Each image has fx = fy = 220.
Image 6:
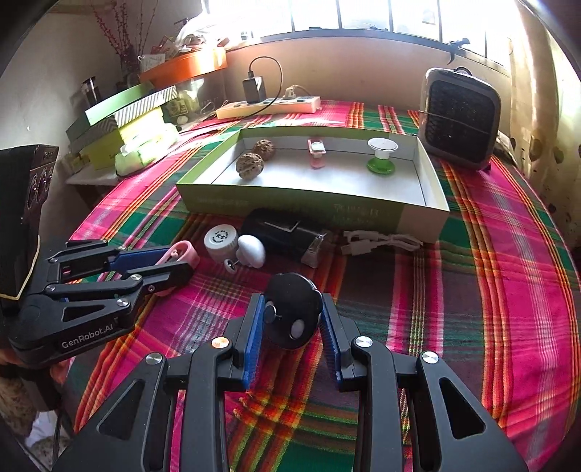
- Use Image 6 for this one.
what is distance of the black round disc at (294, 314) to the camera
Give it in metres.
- It's 0.107 m away.
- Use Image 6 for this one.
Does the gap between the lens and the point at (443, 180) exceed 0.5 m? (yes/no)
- No.
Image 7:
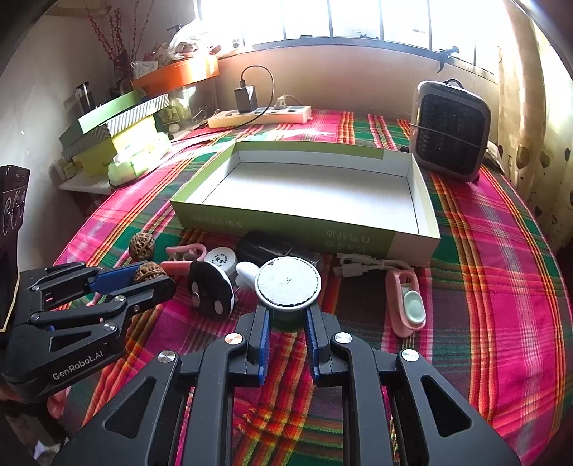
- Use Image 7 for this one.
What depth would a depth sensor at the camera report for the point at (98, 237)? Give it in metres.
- The depth is 0.238 m.
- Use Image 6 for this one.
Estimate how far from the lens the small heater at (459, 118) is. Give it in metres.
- Looks like 0.187 m.
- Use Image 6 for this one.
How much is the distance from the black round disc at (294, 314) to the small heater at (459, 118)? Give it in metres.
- 0.300 m or so.
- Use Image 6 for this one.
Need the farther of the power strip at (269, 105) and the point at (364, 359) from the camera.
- It's the power strip at (269, 105).
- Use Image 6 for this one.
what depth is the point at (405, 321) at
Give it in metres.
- Around 0.120 m.
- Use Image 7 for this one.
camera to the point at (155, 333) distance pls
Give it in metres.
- Looks like 0.140 m.
